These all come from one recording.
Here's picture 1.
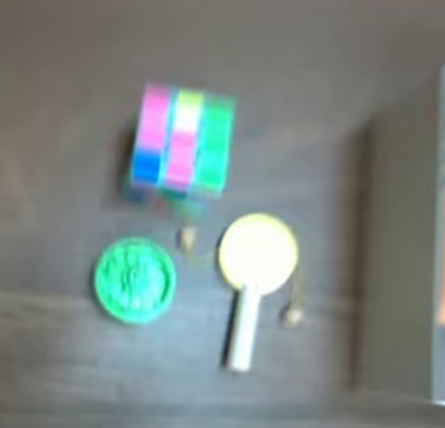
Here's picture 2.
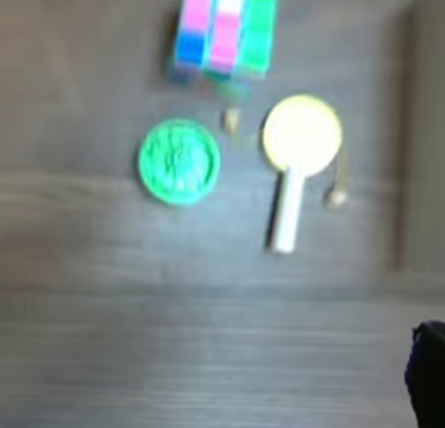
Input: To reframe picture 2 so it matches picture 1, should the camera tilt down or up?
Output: up
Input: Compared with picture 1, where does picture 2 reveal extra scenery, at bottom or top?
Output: bottom
